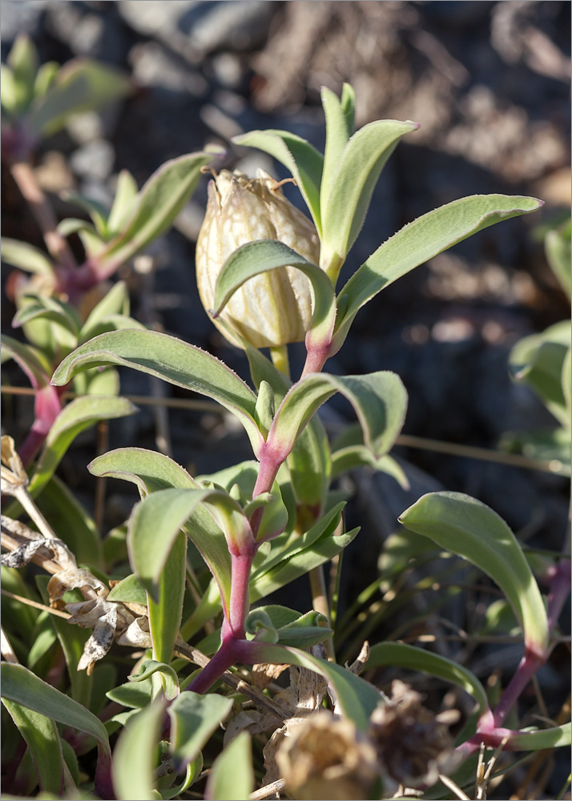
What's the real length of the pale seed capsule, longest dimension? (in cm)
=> 1.6 cm
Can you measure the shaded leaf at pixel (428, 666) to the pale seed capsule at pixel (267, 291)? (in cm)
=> 3.9 cm
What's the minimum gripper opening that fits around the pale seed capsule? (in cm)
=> 1.1 cm
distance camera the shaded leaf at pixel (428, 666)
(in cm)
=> 10.8 cm
